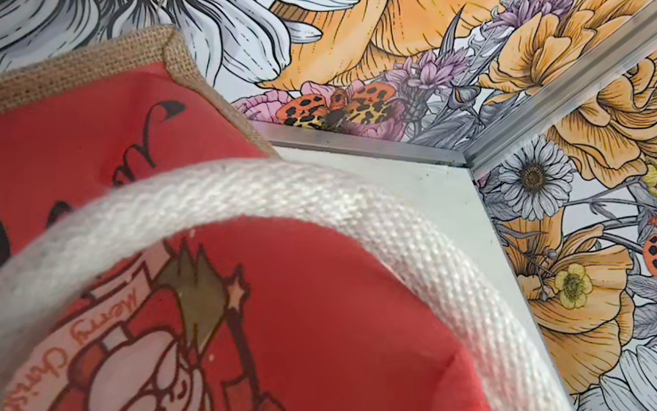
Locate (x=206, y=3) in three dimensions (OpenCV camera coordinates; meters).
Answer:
(-0.084, -0.138, 0.398)

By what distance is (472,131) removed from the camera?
748mm

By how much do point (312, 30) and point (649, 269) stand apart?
0.527 m

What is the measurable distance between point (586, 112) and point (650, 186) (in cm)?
13.8

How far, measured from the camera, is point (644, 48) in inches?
24.08

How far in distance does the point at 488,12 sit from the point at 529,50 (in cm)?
12.5

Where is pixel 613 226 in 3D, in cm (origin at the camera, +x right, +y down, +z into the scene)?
(40.9, 2.8, 64.6)

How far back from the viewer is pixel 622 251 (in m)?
0.636

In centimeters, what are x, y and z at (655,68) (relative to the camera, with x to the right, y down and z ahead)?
(44.0, -17.3, 60.7)

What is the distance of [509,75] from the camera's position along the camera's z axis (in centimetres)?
63.0

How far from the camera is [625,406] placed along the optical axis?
62.9cm

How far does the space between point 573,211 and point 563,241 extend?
0.045 m

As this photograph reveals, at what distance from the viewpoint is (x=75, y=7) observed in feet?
1.226

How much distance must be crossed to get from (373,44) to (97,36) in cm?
22.9

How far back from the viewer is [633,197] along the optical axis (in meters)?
0.625

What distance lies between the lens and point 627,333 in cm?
62.9

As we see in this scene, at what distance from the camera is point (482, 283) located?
9.4 cm

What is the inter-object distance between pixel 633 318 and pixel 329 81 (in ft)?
1.672
